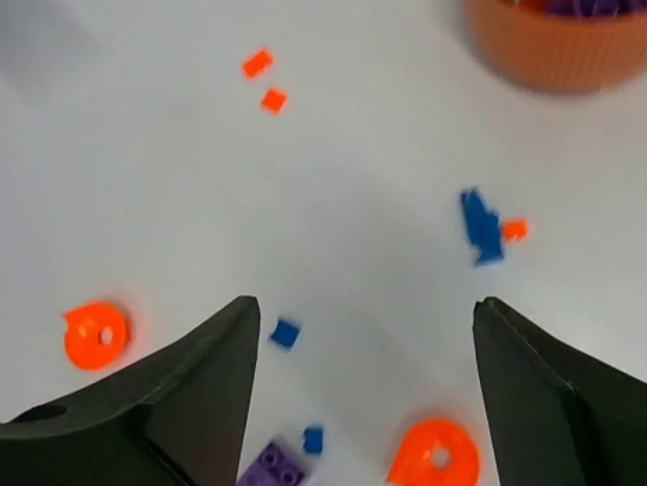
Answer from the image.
Input: closer to camera: the point at (585, 297) or the point at (238, 308)?
Output: the point at (238, 308)
Input: At what distance from the camera does the point at (174, 418) appear? Roughly is fine.
Output: 0.09 meters
Input: What's the depth of the point at (139, 255) in this frame? Roughly is fine.
Output: 0.42 meters
Input: Tell me how far into the scene the point at (270, 119) sits, measured from the camera. Roughly is fine.
Output: 0.41 meters
Input: please estimate depth for the point at (642, 73)
Roughly is fine.
Output: 0.34 meters
Input: What's the distance from my viewpoint to the point at (50, 410)? Roughly is fine.
Output: 0.08 meters
